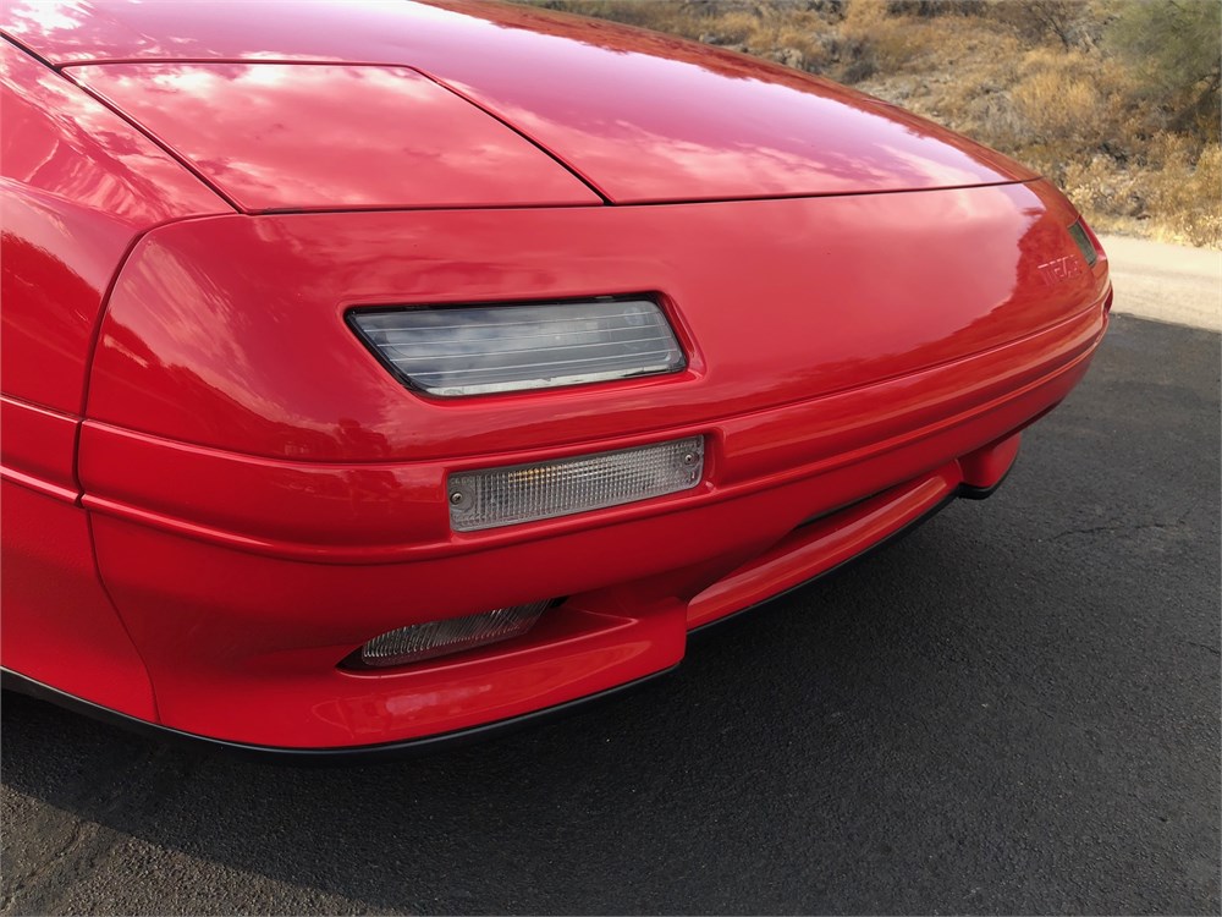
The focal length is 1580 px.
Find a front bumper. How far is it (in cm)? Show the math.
Location: (617, 572)
Edges: (133, 631), (1079, 374)
Size in the image = sqrt((1079 - 133)^2 + (631 - 374)^2) = 980 px
Actual size: about 115.0 cm
Depth = focal length * actual size / size in the image = 1580 * 115.0 / 980 = 185.4 cm
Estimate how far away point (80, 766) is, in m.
2.247
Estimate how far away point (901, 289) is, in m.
2.140
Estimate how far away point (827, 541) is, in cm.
226.8
